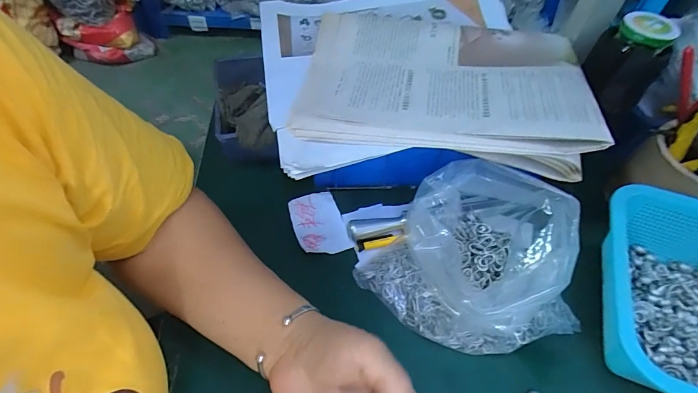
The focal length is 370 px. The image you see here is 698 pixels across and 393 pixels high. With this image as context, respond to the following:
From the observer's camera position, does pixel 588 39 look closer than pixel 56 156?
No

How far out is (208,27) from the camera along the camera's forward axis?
207.0cm

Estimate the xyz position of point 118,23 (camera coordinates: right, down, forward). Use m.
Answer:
(-1.193, -0.894, 1.929)

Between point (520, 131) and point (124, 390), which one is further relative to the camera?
point (520, 131)

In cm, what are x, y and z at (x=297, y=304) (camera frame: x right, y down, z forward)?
(-3.7, 7.8, 27.1)

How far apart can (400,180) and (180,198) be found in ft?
0.777

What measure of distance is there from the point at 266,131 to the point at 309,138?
0.202 ft

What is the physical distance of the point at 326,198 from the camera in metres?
0.422

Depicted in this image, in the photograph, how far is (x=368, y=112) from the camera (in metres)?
0.354

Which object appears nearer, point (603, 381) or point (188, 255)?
point (188, 255)

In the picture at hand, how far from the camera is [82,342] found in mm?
174

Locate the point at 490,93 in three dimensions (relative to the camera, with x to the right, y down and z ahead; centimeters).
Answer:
(13.8, -10.0, 36.3)

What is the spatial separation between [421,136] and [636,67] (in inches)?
8.17

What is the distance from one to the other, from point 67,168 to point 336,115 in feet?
0.733

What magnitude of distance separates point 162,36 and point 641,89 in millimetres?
2363

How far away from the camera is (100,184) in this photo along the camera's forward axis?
19.9 cm

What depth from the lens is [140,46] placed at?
1981 mm

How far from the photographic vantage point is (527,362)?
12.78 inches

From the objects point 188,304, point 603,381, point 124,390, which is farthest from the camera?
point 603,381

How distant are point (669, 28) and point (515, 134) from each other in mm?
184

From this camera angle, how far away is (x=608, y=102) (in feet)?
1.184

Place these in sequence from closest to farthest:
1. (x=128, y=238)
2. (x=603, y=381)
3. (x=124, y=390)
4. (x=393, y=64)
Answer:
(x=124, y=390) < (x=128, y=238) < (x=603, y=381) < (x=393, y=64)

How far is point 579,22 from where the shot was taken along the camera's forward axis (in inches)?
15.86
